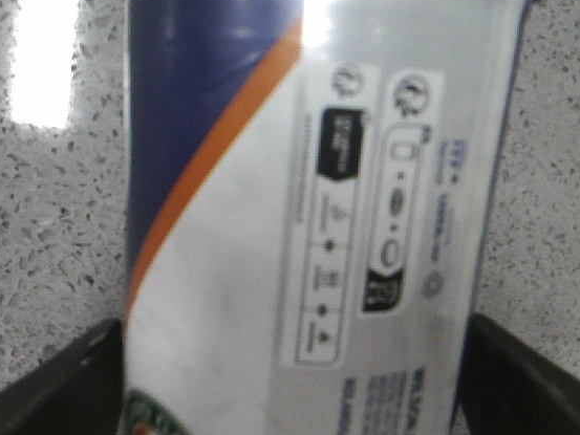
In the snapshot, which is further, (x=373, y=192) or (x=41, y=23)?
(x=41, y=23)

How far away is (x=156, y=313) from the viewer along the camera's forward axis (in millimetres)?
88

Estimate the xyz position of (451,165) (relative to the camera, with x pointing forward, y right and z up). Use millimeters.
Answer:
(82, 26, 8)

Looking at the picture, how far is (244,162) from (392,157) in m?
0.023

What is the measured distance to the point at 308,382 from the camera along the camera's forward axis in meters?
0.078

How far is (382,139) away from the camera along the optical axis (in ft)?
0.259

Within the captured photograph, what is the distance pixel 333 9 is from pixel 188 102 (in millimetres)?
25

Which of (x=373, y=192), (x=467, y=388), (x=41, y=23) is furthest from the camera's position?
(x=41, y=23)

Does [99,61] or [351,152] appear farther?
[99,61]

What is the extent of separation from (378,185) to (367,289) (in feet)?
0.052

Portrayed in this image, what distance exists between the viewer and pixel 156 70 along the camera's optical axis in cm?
8.0

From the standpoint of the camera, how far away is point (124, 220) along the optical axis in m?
0.148

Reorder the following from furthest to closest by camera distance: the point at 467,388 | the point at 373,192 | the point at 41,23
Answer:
the point at 41,23
the point at 467,388
the point at 373,192

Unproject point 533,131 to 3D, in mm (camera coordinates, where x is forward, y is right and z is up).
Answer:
(172, 81, 29)

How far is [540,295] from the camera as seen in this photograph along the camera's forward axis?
18.9cm

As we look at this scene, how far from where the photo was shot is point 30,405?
87 millimetres

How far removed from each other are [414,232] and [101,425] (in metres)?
0.078

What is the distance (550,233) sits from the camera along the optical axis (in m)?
0.184

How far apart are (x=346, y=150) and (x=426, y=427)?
0.159 ft

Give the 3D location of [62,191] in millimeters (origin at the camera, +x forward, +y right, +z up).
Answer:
(143, -62, 7)

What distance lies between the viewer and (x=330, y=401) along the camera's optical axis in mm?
79

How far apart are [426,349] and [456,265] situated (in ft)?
0.047

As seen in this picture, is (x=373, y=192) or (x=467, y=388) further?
(x=467, y=388)
